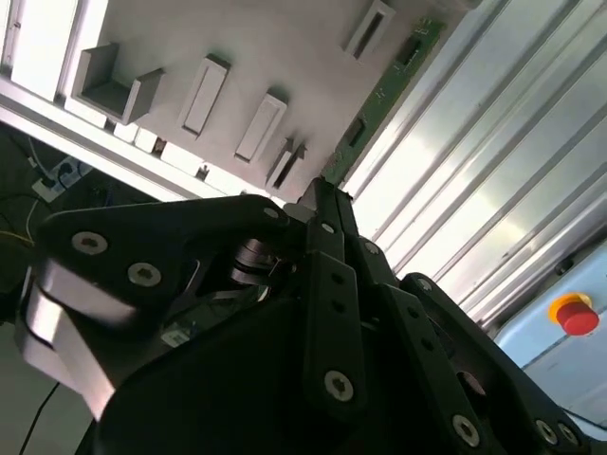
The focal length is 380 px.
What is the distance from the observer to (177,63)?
26.4 centimetres

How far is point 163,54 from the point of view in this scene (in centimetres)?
26.1

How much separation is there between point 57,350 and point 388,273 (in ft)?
0.30

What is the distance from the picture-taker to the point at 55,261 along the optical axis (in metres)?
0.07

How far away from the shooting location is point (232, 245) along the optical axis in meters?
0.11

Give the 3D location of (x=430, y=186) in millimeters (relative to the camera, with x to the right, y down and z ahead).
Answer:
(108, -32, 316)

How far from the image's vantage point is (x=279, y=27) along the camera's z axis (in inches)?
9.88

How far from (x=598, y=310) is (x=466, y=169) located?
7.27 inches

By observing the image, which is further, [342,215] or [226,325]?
[342,215]

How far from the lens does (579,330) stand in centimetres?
32.1

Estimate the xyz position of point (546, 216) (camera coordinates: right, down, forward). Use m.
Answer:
(0.215, -0.007, 0.327)

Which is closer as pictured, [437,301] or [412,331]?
[412,331]

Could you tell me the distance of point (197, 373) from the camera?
0.06m

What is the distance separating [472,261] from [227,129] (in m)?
0.25

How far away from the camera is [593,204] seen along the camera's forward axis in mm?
320

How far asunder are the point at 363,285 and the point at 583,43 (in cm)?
27.1

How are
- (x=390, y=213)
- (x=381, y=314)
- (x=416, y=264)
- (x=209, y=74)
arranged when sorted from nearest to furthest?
1. (x=381, y=314)
2. (x=209, y=74)
3. (x=390, y=213)
4. (x=416, y=264)

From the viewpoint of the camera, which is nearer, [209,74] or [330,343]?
[330,343]

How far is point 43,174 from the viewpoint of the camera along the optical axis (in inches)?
46.83

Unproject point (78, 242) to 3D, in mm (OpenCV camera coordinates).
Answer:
(-44, 3, 73)

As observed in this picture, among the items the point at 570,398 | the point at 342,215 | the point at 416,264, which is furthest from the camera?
the point at 570,398

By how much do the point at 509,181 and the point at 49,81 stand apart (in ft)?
1.22

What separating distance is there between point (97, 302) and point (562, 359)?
445 millimetres
